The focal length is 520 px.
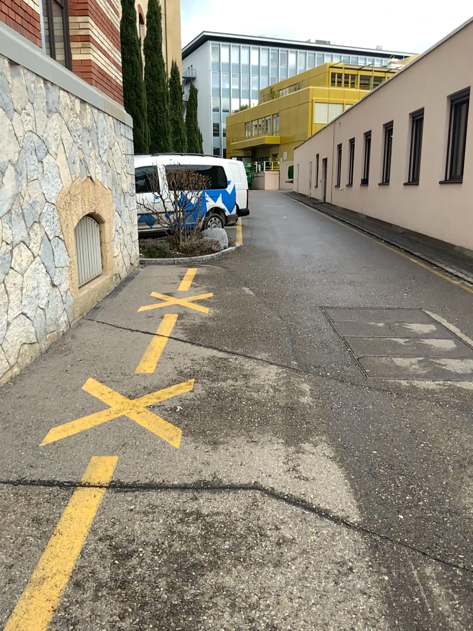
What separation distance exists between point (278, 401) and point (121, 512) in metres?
1.50

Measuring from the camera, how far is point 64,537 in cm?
226

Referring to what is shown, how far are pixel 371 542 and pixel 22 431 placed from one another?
2.11 metres

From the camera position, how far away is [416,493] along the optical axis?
2619mm

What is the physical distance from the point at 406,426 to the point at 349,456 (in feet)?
1.90

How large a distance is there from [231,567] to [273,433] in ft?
3.77

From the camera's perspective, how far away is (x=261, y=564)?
2.12 m

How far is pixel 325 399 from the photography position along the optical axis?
3.71 metres

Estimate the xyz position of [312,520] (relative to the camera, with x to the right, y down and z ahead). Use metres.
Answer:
(0.35, 0.97, 2.40)

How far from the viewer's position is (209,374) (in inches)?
161

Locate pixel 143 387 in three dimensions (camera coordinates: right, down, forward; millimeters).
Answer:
(-680, 576, 3854)

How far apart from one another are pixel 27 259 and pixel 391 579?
3401 millimetres

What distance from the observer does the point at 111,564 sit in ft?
6.93

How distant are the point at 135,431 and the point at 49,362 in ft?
4.94

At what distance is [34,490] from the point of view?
259 centimetres

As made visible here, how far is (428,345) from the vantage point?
16.2 ft

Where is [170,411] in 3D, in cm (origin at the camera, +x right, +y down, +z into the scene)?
(-43, 67, 343)

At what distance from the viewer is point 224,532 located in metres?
2.31
